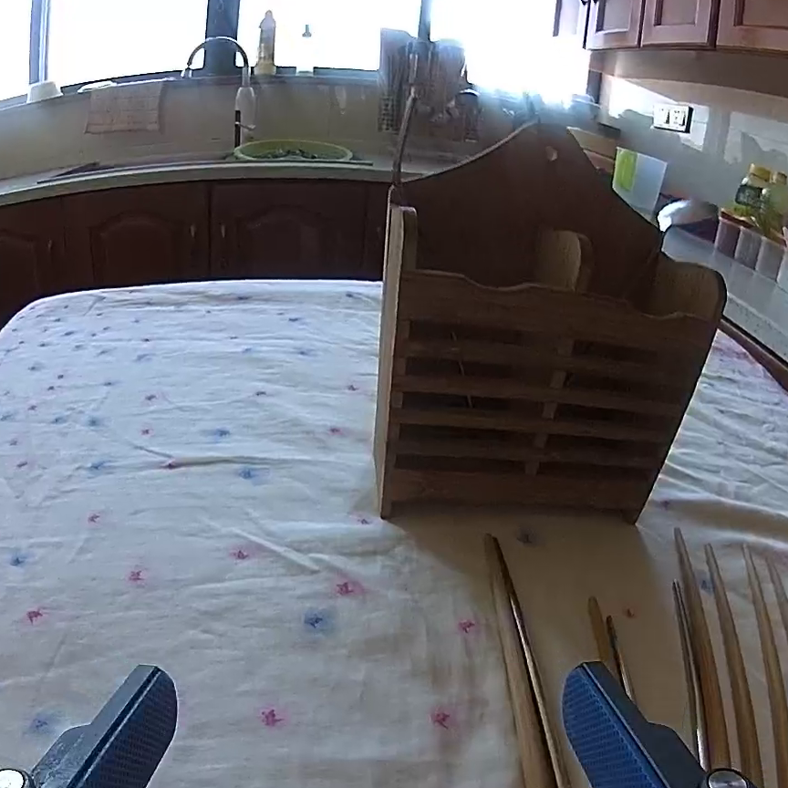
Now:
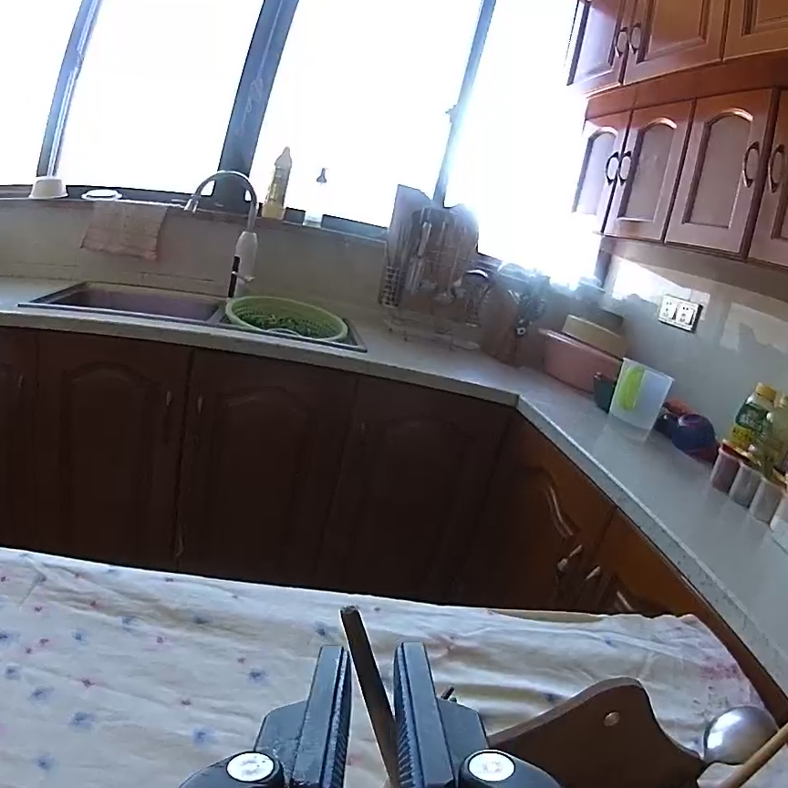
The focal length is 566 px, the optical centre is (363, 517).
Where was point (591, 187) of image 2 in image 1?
[568, 11]
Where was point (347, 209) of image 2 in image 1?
[336, 61]
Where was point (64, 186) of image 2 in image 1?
[58, 87]
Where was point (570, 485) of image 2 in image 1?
hidden
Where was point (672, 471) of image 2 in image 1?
[676, 237]
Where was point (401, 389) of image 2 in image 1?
hidden
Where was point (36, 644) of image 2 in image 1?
[100, 330]
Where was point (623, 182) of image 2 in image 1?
[596, 2]
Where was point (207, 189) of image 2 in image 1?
[197, 60]
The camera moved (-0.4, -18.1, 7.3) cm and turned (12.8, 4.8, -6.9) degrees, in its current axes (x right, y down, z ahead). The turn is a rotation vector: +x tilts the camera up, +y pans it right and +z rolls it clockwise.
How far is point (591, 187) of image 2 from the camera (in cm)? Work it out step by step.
In image 1: (568, 11)
Lens distortion: too large to triangulate
Depth by eye ~ 139.4 cm
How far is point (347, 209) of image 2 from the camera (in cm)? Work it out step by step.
In image 1: (336, 61)
Lens distortion: too large to triangulate
Depth by eye ~ 161.4 cm
